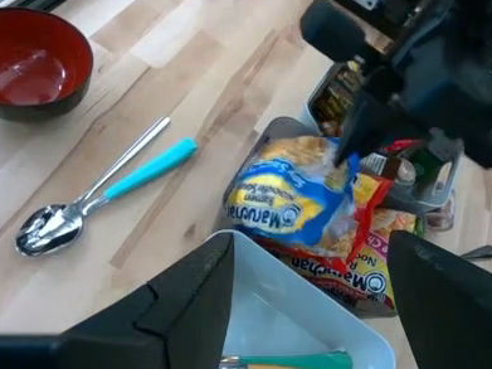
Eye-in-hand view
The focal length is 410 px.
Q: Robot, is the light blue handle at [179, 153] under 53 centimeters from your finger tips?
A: Yes.
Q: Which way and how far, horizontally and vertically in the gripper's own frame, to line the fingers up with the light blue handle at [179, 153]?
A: Left 11.5 centimeters, down 6.9 centimeters.
